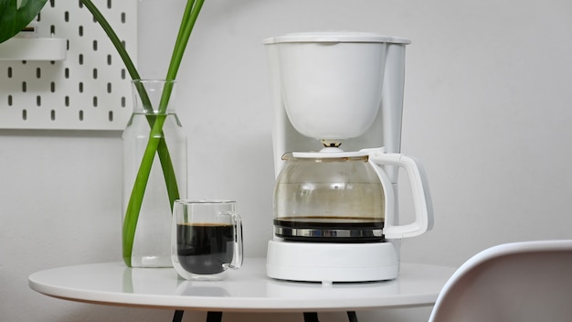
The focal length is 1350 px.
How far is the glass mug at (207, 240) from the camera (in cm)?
166.7
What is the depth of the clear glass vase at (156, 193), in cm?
182.8
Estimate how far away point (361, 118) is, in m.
1.69
